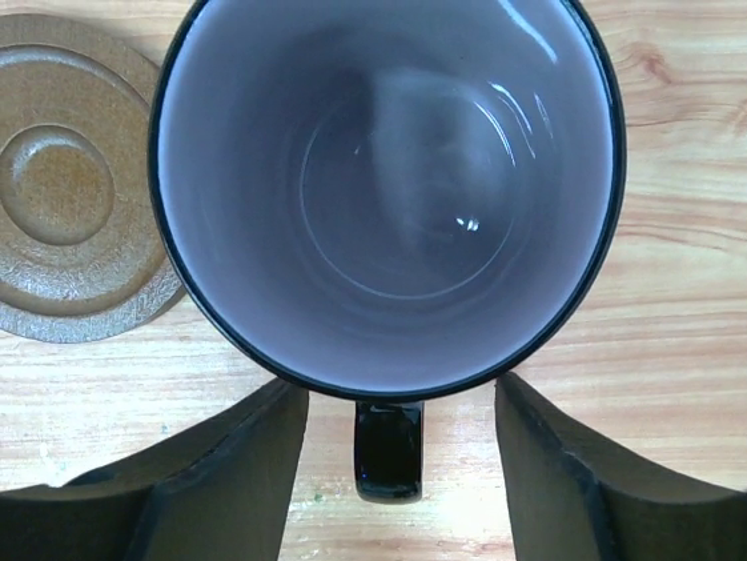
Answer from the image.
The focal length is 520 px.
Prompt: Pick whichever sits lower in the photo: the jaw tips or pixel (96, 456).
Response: pixel (96, 456)

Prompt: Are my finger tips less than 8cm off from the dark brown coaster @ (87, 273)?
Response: no

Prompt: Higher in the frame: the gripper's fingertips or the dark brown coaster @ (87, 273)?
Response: the dark brown coaster @ (87, 273)

